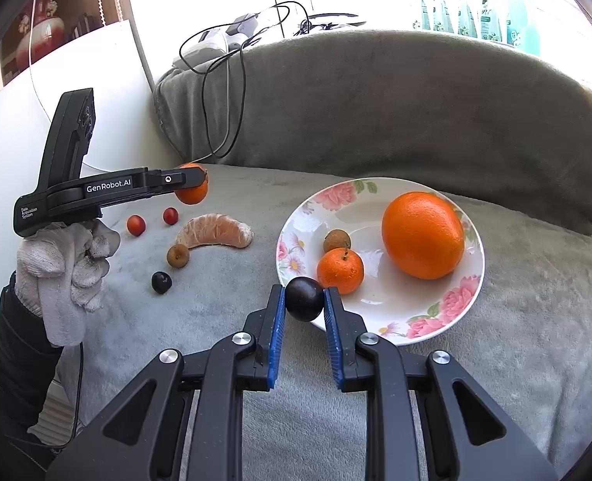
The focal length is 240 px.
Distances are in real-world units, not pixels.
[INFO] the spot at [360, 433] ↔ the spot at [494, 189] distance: 30.2 cm
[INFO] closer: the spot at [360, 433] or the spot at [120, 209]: the spot at [360, 433]
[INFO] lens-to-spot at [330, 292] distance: 11.1 cm
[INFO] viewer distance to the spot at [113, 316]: 21.8 cm
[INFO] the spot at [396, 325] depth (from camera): 14.7 cm
